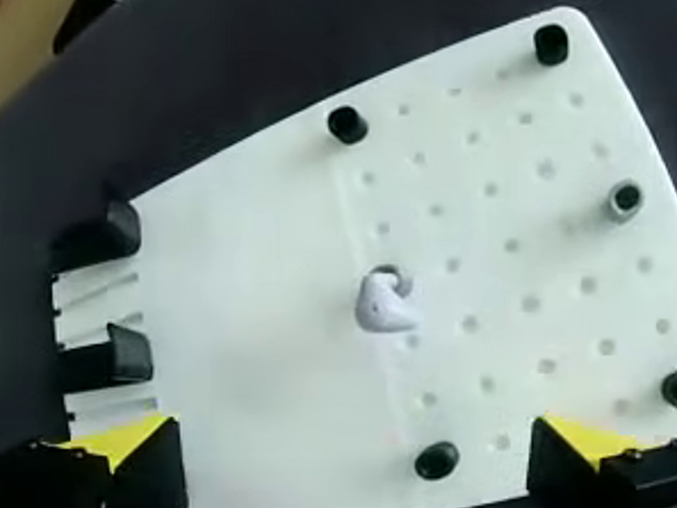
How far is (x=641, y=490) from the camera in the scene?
0.188 feet

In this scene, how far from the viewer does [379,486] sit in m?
0.155

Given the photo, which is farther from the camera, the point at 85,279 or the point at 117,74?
the point at 117,74

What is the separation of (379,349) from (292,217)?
6.1cm

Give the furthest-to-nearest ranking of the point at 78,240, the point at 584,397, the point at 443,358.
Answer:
the point at 78,240 → the point at 443,358 → the point at 584,397

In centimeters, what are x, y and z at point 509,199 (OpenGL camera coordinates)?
(5.7, 1.8, -15.4)

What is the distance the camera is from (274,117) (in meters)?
0.207

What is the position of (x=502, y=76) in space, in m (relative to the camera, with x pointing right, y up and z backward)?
(0.059, 0.066, -0.161)

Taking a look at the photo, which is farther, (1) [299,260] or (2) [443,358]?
(1) [299,260]

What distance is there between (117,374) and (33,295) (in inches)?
6.15

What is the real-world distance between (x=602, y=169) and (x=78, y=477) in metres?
0.165

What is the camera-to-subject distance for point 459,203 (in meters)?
0.161

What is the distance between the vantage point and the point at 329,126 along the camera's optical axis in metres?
0.174

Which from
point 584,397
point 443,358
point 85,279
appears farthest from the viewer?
point 85,279

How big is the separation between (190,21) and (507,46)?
182 mm

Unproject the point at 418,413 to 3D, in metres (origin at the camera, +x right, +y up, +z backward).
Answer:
(0.026, -0.054, -0.154)

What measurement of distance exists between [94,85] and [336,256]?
0.742 ft

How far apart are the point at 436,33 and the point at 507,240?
0.093 metres

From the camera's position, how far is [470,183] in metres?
0.160

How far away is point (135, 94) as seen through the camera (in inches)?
10.10

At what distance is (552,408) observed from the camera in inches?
5.38

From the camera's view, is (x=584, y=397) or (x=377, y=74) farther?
(x=377, y=74)

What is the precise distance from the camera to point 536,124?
0.504ft
